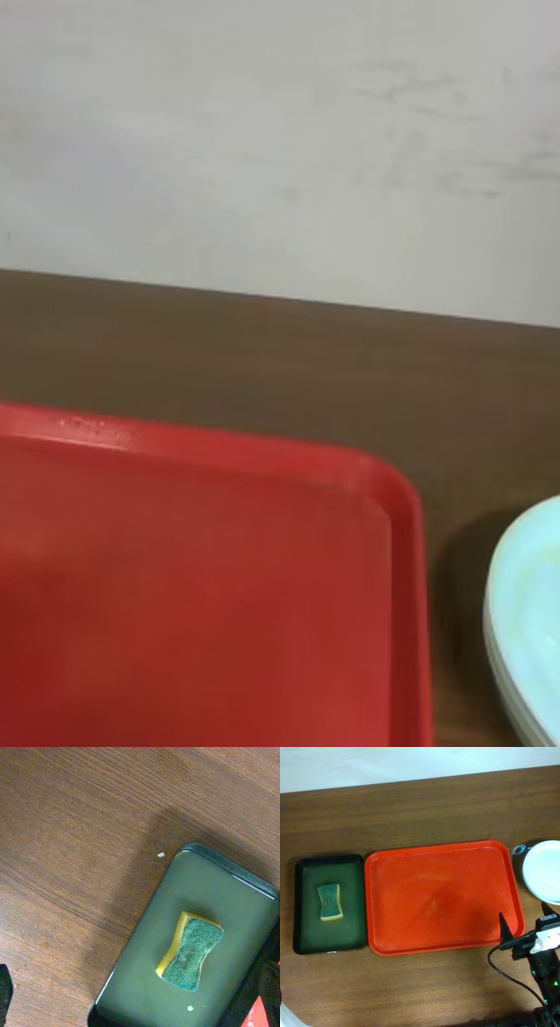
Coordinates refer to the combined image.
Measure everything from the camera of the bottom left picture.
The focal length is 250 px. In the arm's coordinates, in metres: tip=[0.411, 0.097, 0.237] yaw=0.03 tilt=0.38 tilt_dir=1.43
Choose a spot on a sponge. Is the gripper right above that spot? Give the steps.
Sponge: pixel (190, 951)
Going straight down, the gripper lands at: (123, 897)
Gap right in the picture ≈ 0.086 m
Gap up in the picture ≈ -0.066 m
Picture right, in the arm's axes = (cos(yaw), sin(yaw)) = (cos(0.03), sin(0.03)) = (1.000, 0.030)
Picture up, in the arm's axes = (-sin(yaw), cos(yaw)) = (-0.030, 1.000)
Move = gap right × picture right + gap up × picture up = 0.086 × (1.000, 0.030) + (-0.066) × (-0.030, 1.000) = (0.088, -0.063) m
New position = tip + move = (0.411, 0.097) + (0.088, -0.063) = (0.499, 0.034) m
Length of the move = √(0.088² + (-0.063)²) = 0.108 m
Lined up (within 0.02 m)? 0.108 ≥ 0.02, so no
